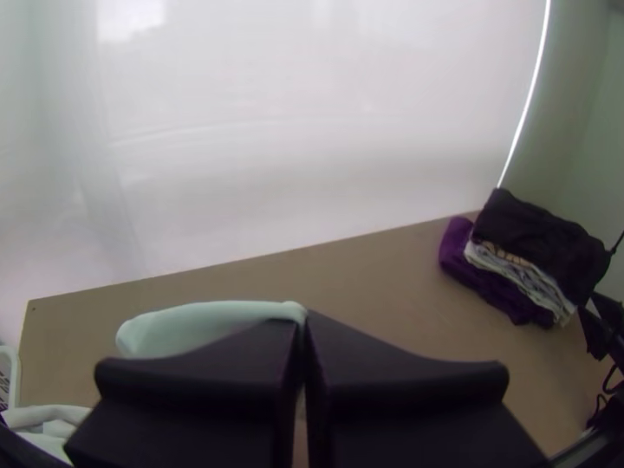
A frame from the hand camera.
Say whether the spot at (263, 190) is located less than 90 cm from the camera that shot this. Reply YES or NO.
YES
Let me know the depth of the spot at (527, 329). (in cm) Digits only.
48.8
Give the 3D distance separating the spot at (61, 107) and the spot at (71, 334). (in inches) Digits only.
15.6
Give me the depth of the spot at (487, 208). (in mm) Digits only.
568
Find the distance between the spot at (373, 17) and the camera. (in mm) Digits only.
481
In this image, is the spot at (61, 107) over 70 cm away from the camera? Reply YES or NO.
NO
